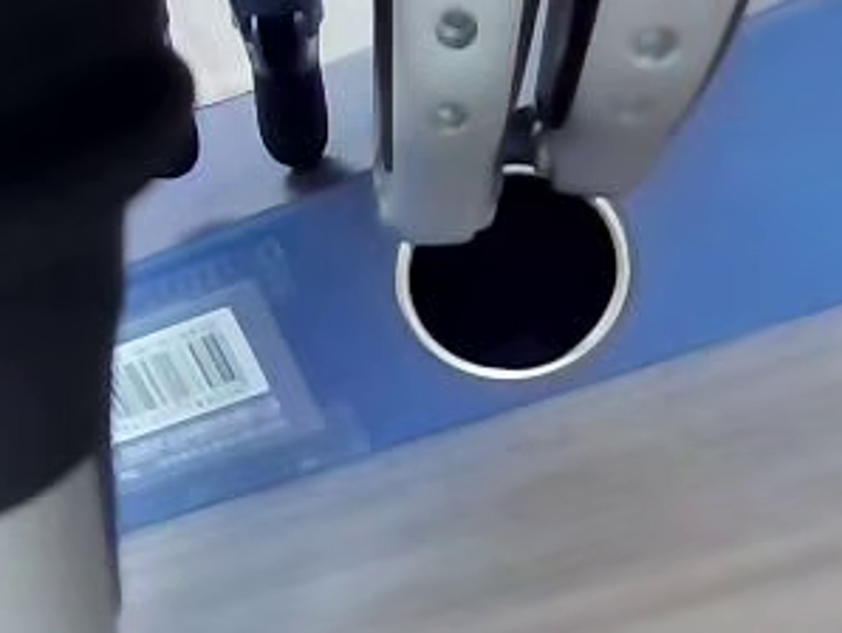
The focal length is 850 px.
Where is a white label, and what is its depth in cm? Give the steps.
Location: (185, 371)
Endpoints: (161, 328), (192, 416)
Span in the image = sqrt((192 - 161)^2 + (416 - 328)^2) = 93 px
True span: about 1.7 cm
Depth = focal length * true span / span in the image = 850 * 1.7 / 93 = 15.5 cm
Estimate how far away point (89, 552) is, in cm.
7.3
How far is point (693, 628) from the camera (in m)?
0.096
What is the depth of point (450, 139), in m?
0.100
